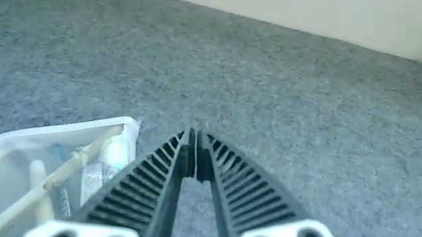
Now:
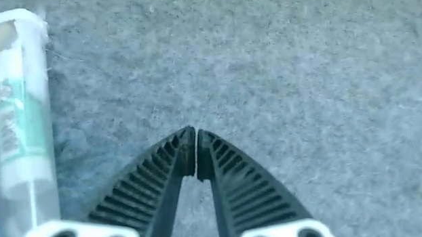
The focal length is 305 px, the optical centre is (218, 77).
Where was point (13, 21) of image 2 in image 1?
[123, 124]
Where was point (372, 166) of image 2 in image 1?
out of view
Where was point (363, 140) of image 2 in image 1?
out of view
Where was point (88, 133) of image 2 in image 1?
hidden
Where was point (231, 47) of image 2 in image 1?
[261, 160]
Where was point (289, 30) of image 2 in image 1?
[305, 153]
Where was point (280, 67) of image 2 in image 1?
[297, 182]
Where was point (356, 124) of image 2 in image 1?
out of view
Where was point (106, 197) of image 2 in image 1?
on the gripper
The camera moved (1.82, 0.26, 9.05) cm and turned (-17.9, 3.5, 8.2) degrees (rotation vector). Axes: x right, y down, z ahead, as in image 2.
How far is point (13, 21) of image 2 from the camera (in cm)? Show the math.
Match in image 1: (123, 124)
Lens distortion: small
Without the rotation = (123, 124) rotated by (17.9, -3.5, -8.2) degrees = (104, 43)
Parallax in x = 104 - 13 = 91 px
Pixels from centre = 104 - 218 = -114 px
Depth = (focal length * move right - pixels from centre * move ahead) / parallax = (305 * 1.82 - (-114) * 9.05) / 91 = (555.1 - (-1031.7)) / 91 = 1586.8 / 91 = 17.4 cm
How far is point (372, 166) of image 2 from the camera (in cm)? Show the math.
Match in image 1: out of view, so can't triangulate
Depth: about 18.7 cm
